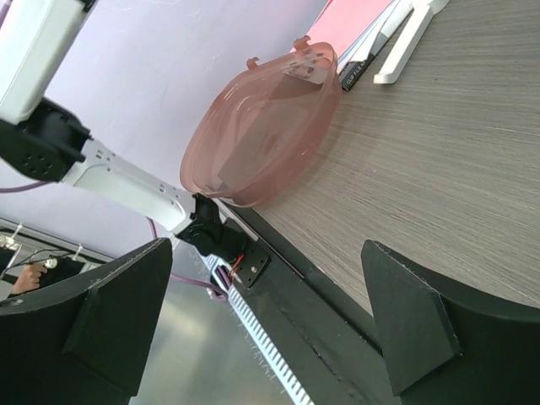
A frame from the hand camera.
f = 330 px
Comparing how far the point at <327, 59> and the point at <243, 227> are from the camera, the nearer is the point at <327, 59>.
The z-distance from the camera to the point at <240, 218> is 728 millimeters.
In the comparison between the point at <461, 192> and the point at <278, 186>, the closer to the camera is the point at <461, 192>.
By my estimate, the point at <218, 261> is 710 millimeters from the camera.
